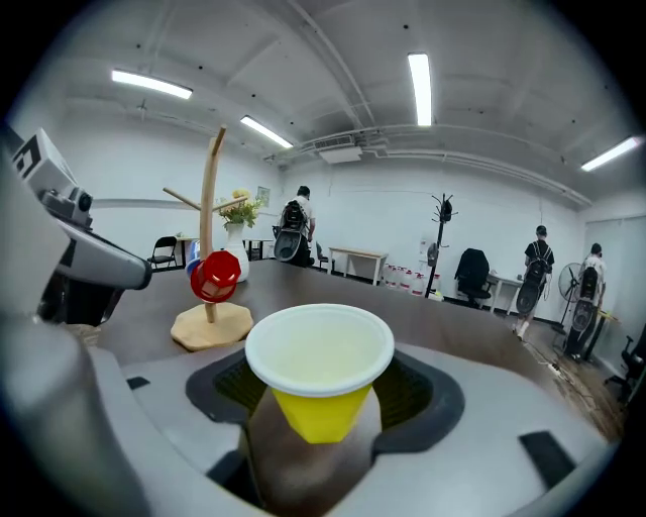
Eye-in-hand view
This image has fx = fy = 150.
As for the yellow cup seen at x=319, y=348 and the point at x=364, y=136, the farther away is the point at x=364, y=136.
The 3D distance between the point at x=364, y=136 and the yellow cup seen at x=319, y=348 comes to 3.65 metres.
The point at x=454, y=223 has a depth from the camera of 2.28 metres.
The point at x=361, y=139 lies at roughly 2.55 metres from the camera.
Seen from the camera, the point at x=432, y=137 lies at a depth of 2.07 metres.
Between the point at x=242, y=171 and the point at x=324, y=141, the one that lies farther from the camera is the point at x=242, y=171.
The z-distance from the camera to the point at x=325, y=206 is 3.68 metres.
